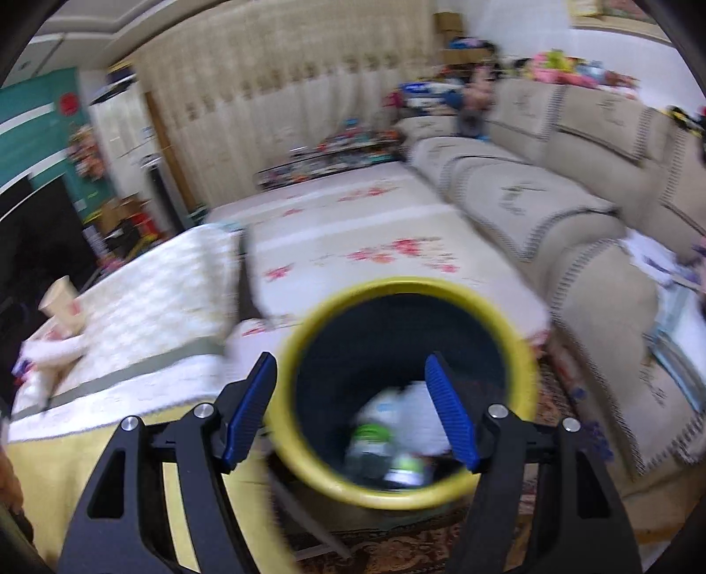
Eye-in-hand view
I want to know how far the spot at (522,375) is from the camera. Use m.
around 0.18 metres

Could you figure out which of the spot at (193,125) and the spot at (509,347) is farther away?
the spot at (193,125)

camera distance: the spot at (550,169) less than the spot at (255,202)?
yes

